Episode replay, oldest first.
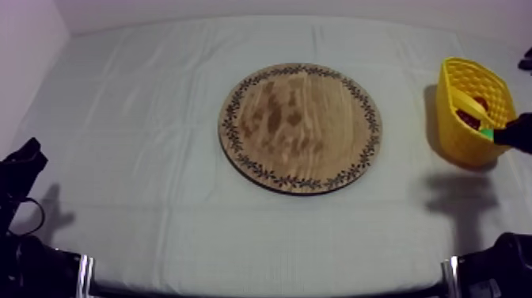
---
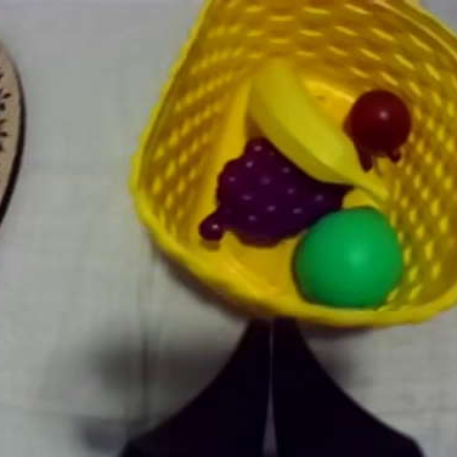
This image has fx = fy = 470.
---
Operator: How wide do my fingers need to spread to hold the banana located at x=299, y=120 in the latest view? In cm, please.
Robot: 3.3 cm
